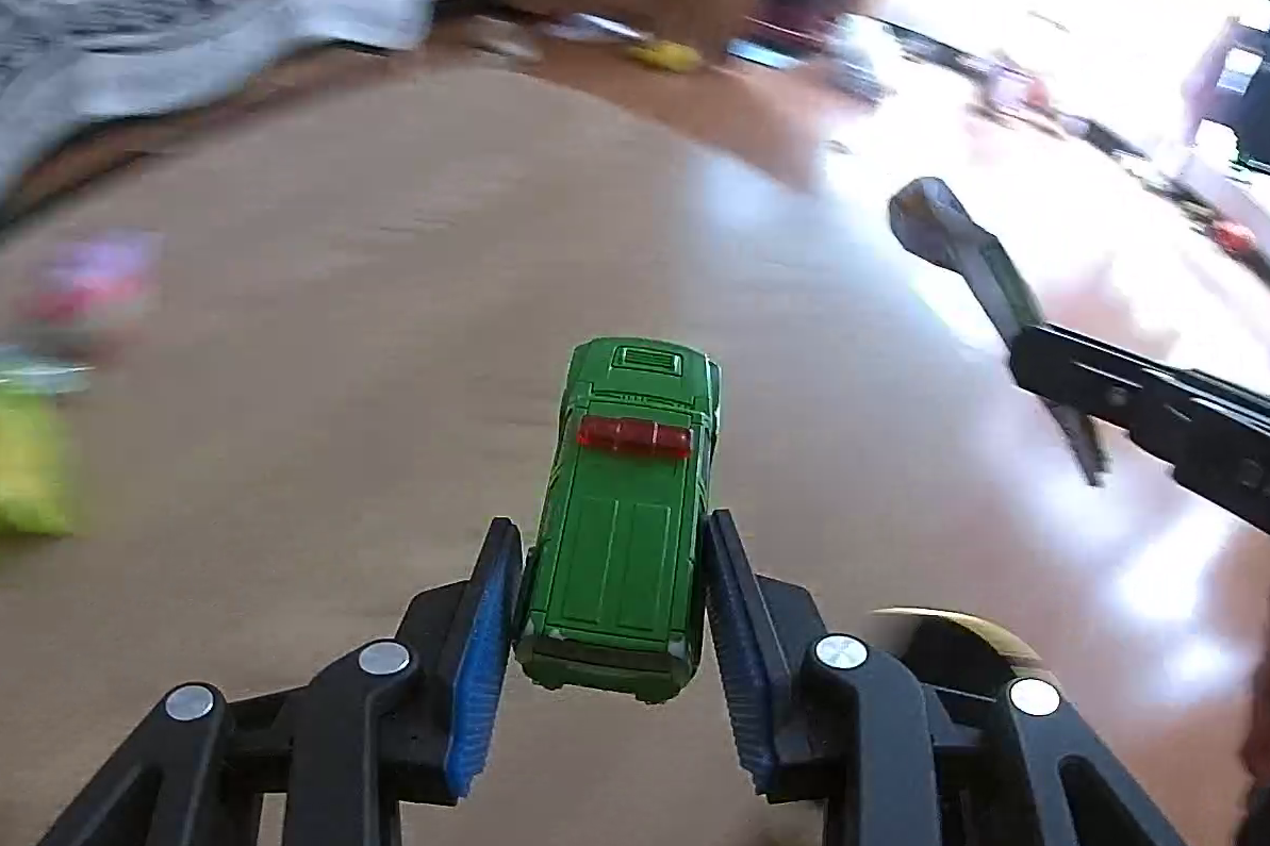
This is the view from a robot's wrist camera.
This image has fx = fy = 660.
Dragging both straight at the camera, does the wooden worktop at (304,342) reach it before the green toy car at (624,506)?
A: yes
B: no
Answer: B: no
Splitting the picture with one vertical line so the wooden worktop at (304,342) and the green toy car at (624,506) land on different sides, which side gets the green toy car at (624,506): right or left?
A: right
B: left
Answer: A: right
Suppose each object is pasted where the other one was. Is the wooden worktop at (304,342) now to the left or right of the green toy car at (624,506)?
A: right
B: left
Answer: A: right
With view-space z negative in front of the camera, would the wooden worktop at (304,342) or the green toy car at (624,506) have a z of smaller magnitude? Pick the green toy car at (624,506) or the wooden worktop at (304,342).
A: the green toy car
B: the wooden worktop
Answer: A: the green toy car
